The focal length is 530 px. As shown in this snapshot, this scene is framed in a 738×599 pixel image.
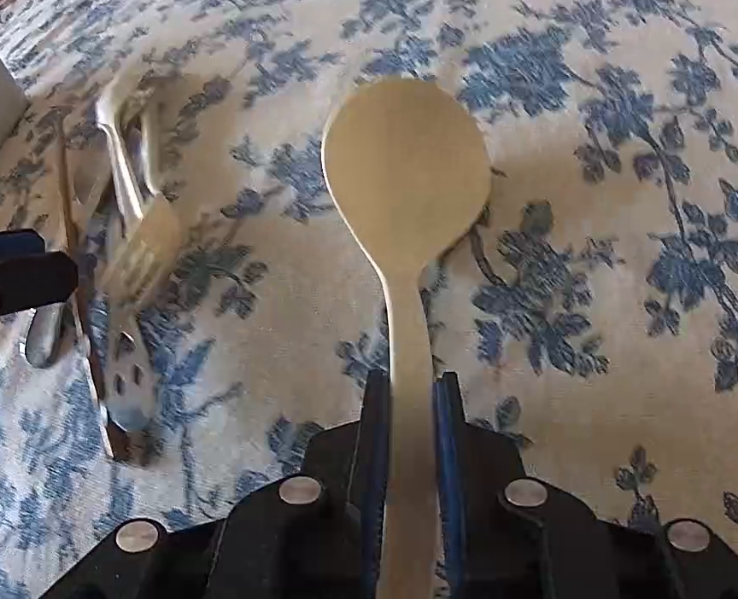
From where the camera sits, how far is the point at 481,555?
6.9 centimetres

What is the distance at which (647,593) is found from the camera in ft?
0.208

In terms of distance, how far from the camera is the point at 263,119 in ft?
0.723

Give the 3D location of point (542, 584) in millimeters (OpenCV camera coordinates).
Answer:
(23, 39, 61)

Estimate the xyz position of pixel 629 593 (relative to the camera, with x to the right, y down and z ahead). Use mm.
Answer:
(39, 47, 65)

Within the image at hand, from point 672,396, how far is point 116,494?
0.538ft

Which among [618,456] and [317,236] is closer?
[618,456]

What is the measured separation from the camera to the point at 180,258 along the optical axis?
188mm

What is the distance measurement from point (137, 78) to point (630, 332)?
25.9cm

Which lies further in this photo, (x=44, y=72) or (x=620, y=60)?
(x=44, y=72)

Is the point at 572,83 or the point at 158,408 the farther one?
the point at 572,83

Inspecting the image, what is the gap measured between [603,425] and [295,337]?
92 mm

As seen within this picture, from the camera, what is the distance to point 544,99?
18.8 centimetres

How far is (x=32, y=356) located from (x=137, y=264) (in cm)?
6.7

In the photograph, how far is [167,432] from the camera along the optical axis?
0.496ft

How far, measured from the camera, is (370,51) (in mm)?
231

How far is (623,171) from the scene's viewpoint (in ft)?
0.531
